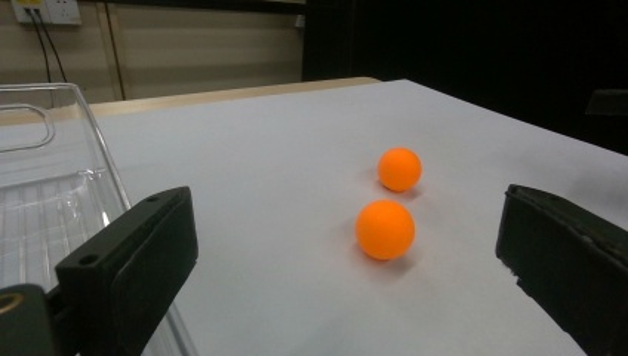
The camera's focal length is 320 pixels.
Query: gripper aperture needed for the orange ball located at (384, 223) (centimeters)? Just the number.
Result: 3.7
